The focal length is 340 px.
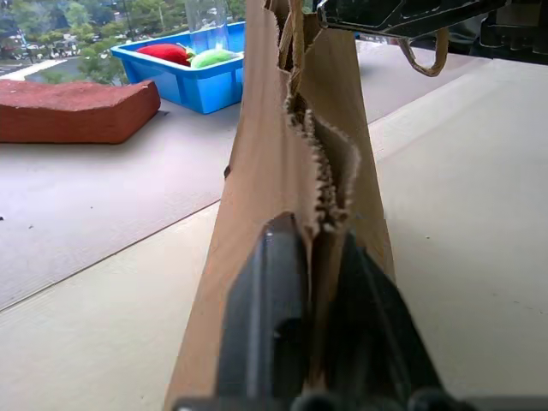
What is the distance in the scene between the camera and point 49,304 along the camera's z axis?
20.1cm

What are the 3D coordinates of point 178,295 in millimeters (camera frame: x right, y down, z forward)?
(-55, 52, 201)

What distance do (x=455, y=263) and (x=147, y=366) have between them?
183mm

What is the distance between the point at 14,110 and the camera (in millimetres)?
369

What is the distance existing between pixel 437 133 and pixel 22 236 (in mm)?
390

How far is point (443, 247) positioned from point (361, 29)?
0.159m

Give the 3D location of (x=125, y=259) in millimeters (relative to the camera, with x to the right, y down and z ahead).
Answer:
(-99, 34, 229)

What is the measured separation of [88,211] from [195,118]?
0.649ft

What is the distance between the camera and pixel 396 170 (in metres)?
0.298

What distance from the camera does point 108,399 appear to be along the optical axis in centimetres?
15.3

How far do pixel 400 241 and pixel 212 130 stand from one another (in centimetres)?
25.6

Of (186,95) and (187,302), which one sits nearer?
(187,302)

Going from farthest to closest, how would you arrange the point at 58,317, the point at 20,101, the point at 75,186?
1. the point at 20,101
2. the point at 75,186
3. the point at 58,317

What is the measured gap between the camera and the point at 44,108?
363 millimetres

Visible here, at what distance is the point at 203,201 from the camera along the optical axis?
280 millimetres

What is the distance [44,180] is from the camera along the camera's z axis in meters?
0.327

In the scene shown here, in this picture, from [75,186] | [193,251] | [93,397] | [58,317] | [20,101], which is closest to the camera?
[93,397]

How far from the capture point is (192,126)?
408 mm

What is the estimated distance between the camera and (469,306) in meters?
0.182

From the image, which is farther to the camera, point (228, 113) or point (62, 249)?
point (228, 113)

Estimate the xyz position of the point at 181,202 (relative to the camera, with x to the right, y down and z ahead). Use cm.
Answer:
(-7.4, -0.5, 28.1)

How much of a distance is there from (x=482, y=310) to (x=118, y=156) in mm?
344
